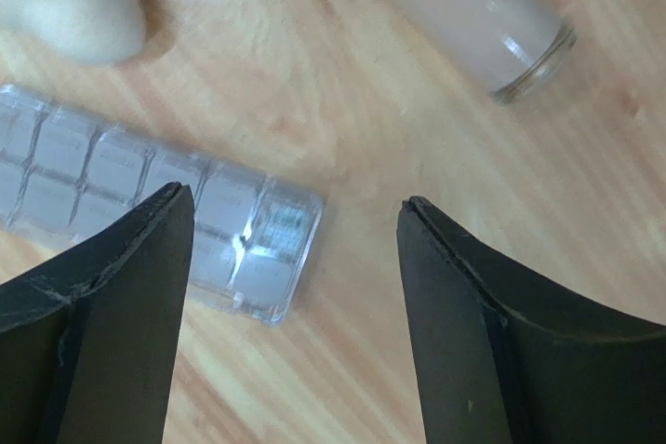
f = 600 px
<question>If the next step is backing off from the flat palette at x=129, y=188, which way, left or right in the camera image, should the gripper head?
(A) left
(B) right</question>
<answer>(B) right</answer>
<question>Of two statements, 'the flat palette at x=129, y=188 is left of the centre' and 'the flat palette at x=129, y=188 is right of the centre', which is true, the second or the first?
(A) the first
(B) the second</question>
<answer>(A) the first</answer>
